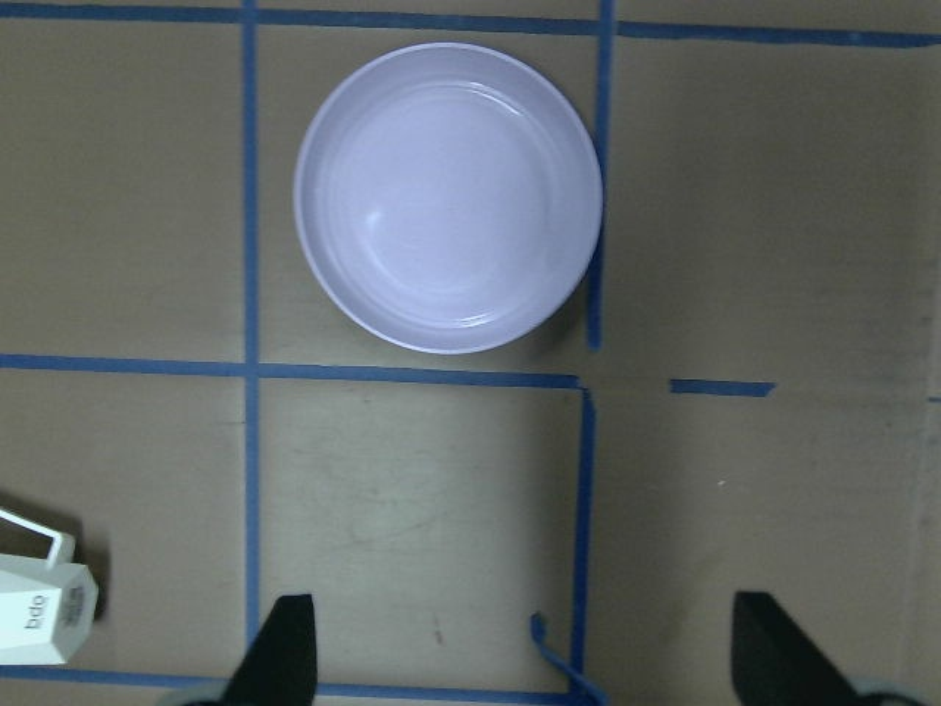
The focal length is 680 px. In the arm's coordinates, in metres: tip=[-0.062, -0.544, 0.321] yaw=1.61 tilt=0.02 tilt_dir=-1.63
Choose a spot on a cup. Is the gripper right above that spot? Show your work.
Cup: pixel (41, 611)
Going straight down, the gripper lands at: (501, 388)
Error right in the image ≈ -0.303 m
Error up in the image ≈ -0.135 m
Image right, in the arm's axes = (cos(yaw), sin(yaw)) = (cos(1.61), sin(1.61)) = (-0.039, 0.999)
Image up, in the arm's axes = (-sin(yaw), cos(yaw)) = (-0.999, -0.039)
Move = error right × image right + error up × image up = -0.303 × (-0.039, 0.999) + (-0.135) × (-0.999, -0.039) = (0.147, -0.297) m
Goal = tip + move = (-0.062, -0.544) + (0.147, -0.297) = (0.085, -0.841) m
Distance to move = √(0.147² + (-0.297)²) = 0.331 m
Lined up (within 0.02 m)? 0.331 ≥ 0.02, so no
